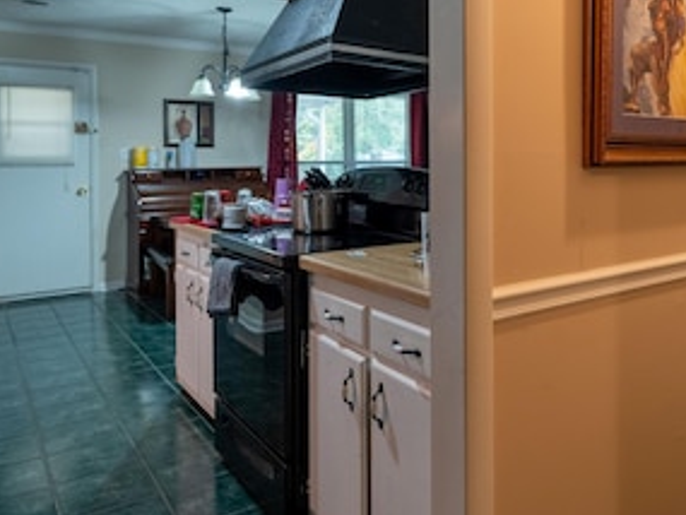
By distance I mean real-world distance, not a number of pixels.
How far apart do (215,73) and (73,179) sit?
5.19 feet

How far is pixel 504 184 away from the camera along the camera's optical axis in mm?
1183

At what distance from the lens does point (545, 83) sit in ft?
3.91

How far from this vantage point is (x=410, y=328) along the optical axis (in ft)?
4.93

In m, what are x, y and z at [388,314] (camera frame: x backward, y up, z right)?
(-1.59, -0.13, 0.13)

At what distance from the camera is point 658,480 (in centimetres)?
153

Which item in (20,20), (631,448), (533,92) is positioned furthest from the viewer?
(20,20)

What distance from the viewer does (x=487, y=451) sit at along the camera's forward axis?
124 cm

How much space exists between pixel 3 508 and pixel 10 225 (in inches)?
149

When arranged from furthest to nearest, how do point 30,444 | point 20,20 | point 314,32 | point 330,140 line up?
point 330,140
point 20,20
point 30,444
point 314,32

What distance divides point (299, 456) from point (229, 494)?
513 mm

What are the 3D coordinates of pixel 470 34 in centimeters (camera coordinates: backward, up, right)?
(-108, 42, 24)

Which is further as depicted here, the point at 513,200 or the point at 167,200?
the point at 167,200

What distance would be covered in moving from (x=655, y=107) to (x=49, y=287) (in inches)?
224

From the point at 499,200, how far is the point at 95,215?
216 inches

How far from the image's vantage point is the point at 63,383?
382cm

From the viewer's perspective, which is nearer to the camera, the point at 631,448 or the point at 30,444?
the point at 631,448

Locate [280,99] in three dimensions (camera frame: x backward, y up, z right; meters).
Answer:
(-6.36, 1.64, -0.57)

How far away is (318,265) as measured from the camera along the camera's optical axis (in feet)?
6.24

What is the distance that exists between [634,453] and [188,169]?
5.21 metres

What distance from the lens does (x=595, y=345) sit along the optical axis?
4.48 ft

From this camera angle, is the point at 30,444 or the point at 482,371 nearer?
the point at 482,371

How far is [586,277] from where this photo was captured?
130 cm
